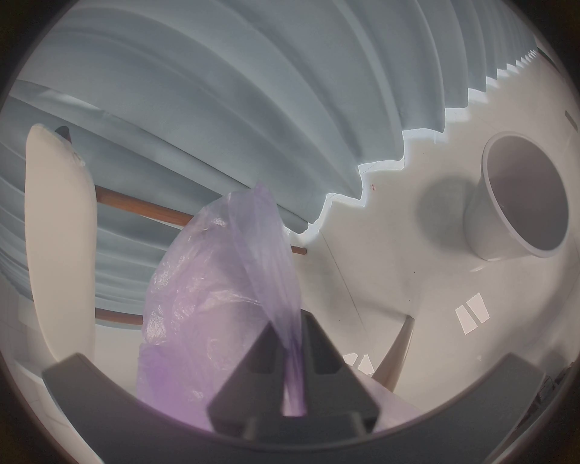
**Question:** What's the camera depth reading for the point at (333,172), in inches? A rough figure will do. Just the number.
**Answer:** 16

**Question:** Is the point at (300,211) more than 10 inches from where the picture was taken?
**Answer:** yes

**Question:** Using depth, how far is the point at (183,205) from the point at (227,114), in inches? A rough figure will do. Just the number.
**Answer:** 10

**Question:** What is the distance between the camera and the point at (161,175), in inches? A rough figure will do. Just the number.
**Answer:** 12

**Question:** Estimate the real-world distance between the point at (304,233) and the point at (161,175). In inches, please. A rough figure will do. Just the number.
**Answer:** 20

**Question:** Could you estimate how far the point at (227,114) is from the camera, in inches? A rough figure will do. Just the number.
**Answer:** 11

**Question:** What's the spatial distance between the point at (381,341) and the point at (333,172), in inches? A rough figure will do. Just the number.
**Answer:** 19

